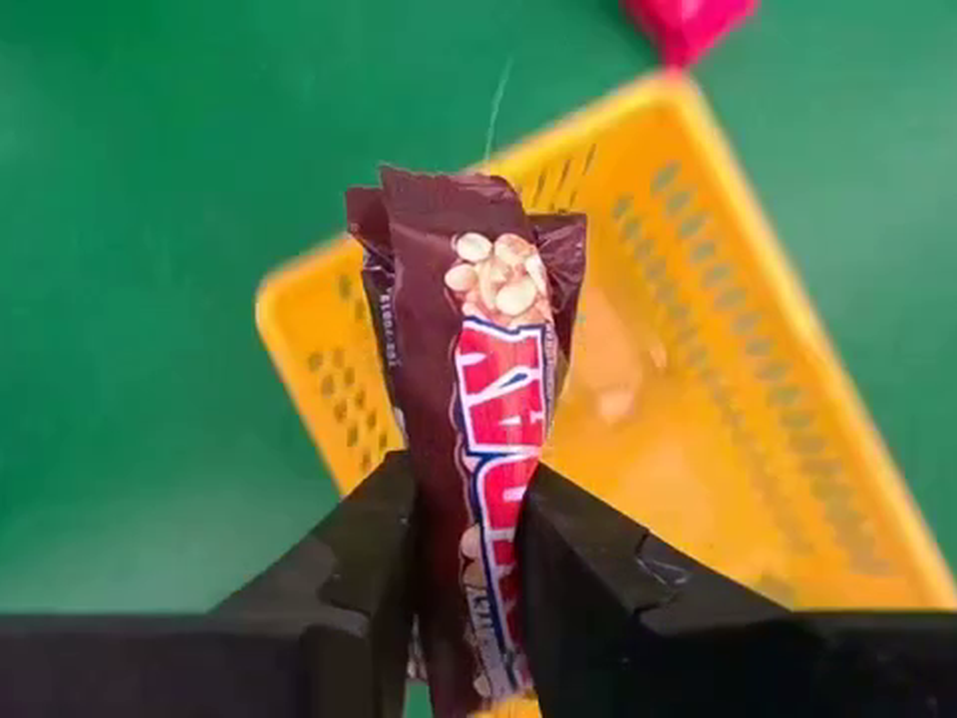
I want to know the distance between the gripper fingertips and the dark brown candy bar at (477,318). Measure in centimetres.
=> The dark brown candy bar at (477,318) is 3.8 cm away.
